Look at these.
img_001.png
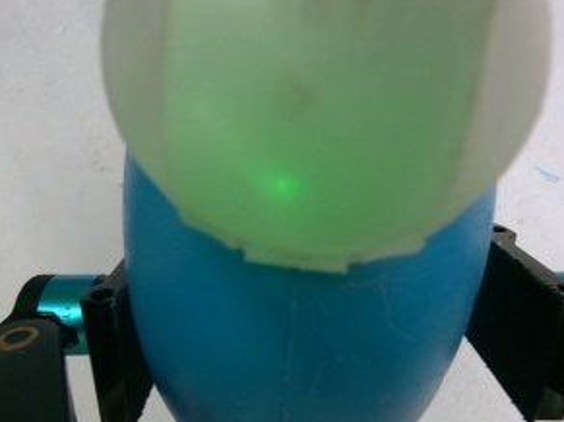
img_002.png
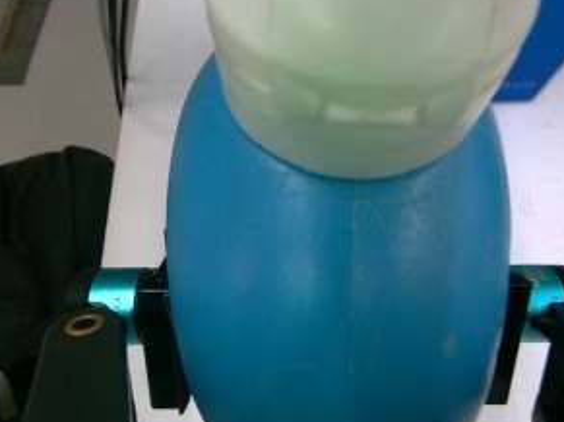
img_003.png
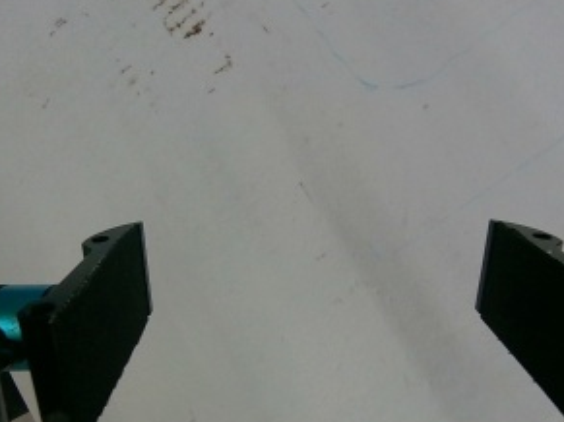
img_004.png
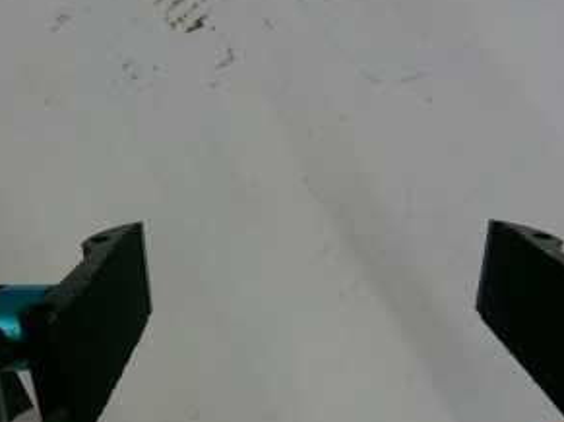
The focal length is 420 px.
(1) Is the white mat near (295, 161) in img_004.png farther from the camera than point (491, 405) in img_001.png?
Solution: yep
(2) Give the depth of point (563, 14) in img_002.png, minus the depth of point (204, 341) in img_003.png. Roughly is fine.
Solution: 0.04 metres
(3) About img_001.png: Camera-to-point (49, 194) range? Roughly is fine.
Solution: 0.22 metres
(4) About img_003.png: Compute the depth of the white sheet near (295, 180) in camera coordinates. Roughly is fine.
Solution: 0.26 metres
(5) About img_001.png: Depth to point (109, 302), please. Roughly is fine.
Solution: 0.07 metres
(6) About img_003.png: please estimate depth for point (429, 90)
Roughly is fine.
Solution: 0.25 metres
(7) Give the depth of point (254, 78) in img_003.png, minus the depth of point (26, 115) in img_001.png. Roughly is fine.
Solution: 0.04 metres
